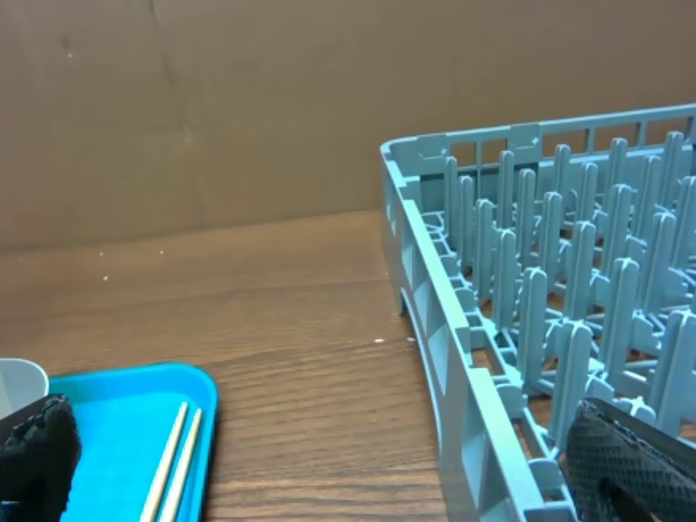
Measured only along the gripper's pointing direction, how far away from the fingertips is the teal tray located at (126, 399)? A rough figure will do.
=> Roughly 22 centimeters
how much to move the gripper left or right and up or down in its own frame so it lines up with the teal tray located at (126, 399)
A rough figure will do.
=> 14 centimeters to the left, then 19 centimeters down
